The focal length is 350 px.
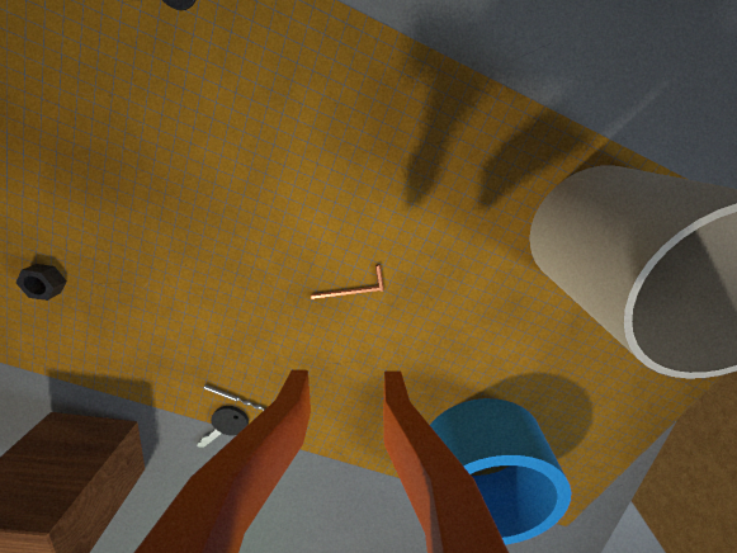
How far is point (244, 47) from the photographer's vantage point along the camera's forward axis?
0.560 ft

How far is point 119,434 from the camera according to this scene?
0.869ft

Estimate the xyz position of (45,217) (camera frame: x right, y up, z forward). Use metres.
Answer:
(-0.191, 0.035, 0.210)

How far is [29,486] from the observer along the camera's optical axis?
0.739 feet

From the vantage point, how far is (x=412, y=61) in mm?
171

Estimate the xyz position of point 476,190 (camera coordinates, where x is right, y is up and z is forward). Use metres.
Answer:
(0.062, 0.049, 0.196)

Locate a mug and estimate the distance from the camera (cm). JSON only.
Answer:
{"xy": [691, 288], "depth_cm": 16.9}

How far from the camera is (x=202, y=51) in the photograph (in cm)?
17.2

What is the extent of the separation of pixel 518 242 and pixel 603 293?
75 mm

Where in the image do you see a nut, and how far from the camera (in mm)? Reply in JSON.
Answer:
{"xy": [36, 286], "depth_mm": 225}

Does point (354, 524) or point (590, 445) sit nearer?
point (590, 445)

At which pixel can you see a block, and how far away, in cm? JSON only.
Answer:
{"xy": [53, 495], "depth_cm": 22.2}

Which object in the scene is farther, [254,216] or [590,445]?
[590,445]

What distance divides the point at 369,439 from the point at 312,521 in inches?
4.67

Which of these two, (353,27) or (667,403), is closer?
(353,27)

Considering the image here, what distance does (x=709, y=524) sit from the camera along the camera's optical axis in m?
0.469

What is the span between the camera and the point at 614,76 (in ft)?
0.560

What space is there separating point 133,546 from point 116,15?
0.437 metres

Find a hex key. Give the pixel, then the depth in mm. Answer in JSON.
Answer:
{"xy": [358, 289], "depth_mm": 222}

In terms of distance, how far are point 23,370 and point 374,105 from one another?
0.308 metres

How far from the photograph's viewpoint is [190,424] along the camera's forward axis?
0.278m
